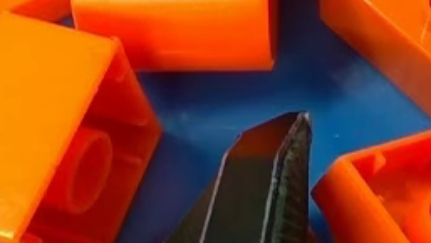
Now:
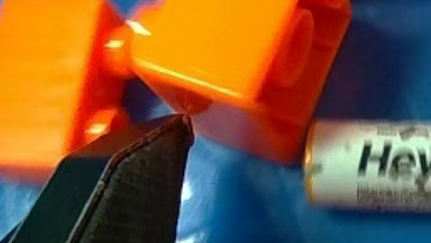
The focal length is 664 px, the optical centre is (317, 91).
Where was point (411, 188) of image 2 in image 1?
out of view
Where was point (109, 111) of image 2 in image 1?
out of view
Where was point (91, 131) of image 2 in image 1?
out of view
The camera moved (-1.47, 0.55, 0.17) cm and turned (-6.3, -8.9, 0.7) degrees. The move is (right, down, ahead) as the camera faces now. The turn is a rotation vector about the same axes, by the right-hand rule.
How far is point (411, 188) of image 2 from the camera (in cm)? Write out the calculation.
Same point in image 1: out of view, so can't triangulate
Estimated depth ≈ 10.2 cm
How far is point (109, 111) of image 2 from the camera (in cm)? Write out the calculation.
Same point in image 1: out of view, so can't triangulate
Estimated depth ≈ 10.7 cm
